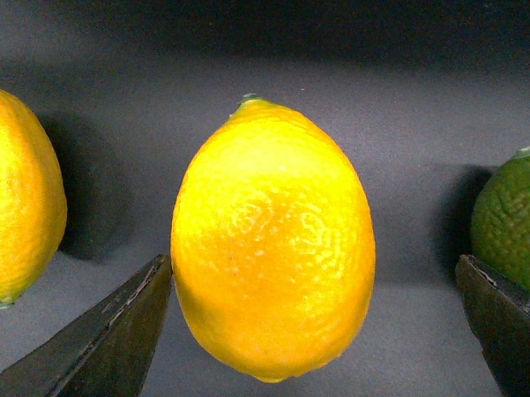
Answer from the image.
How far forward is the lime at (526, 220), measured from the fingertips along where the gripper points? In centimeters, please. 1.4
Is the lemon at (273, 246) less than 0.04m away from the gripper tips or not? yes
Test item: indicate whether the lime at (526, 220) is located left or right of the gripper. right
